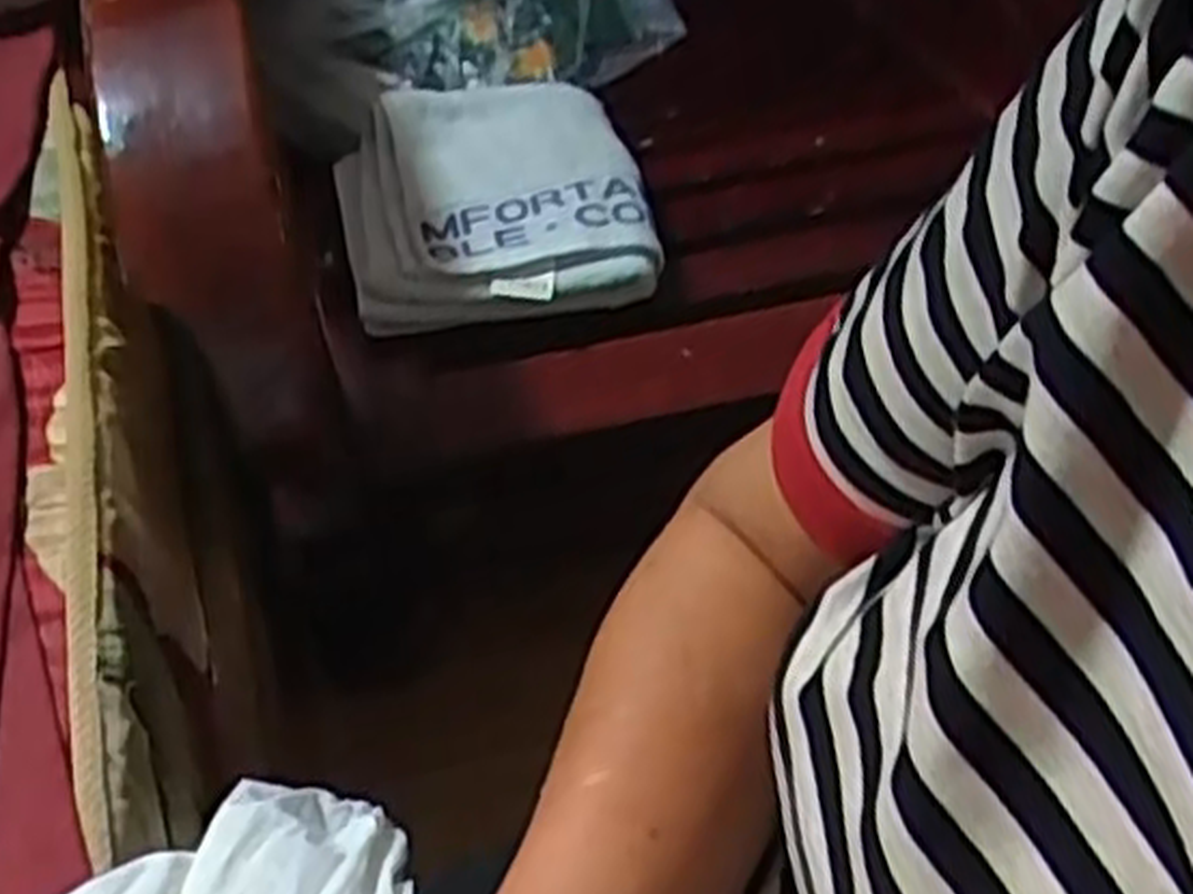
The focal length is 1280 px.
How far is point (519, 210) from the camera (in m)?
0.756
